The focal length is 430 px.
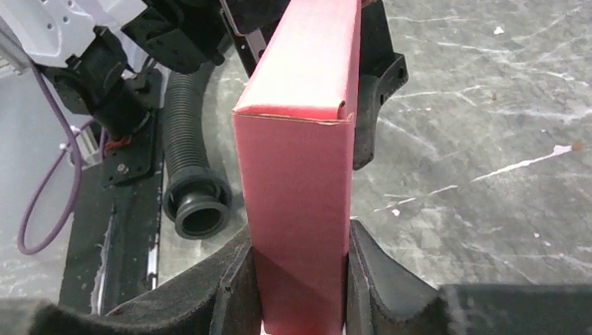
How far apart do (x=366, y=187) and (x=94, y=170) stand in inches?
14.52

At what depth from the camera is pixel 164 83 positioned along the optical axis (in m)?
0.648

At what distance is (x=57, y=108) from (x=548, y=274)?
53.1 centimetres

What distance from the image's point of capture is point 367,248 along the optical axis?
0.108 m

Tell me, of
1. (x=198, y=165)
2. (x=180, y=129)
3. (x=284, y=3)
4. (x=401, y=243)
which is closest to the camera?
(x=284, y=3)

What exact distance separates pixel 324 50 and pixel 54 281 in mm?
505

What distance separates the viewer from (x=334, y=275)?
0.114 metres

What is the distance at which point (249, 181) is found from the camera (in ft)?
0.325

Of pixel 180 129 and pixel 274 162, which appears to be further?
pixel 180 129

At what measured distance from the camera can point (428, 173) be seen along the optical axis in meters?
0.417

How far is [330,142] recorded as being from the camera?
0.090m

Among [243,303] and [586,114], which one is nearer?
[243,303]

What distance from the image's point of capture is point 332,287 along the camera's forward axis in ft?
0.382

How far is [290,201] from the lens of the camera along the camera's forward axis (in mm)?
101

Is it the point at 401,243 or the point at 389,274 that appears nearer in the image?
the point at 389,274

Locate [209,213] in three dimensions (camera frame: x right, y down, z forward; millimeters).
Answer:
(-89, 48, 455)

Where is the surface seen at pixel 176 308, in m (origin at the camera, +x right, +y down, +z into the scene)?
(-0.020, 0.023, 0.073)

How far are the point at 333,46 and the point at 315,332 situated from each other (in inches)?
3.27

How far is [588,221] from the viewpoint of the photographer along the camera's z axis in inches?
13.44

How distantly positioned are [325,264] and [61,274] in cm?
48.6

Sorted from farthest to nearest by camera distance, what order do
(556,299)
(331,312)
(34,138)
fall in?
1. (34,138)
2. (331,312)
3. (556,299)

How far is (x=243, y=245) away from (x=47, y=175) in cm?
59.1

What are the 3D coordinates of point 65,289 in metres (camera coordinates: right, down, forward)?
(-0.252, 0.134, 0.486)
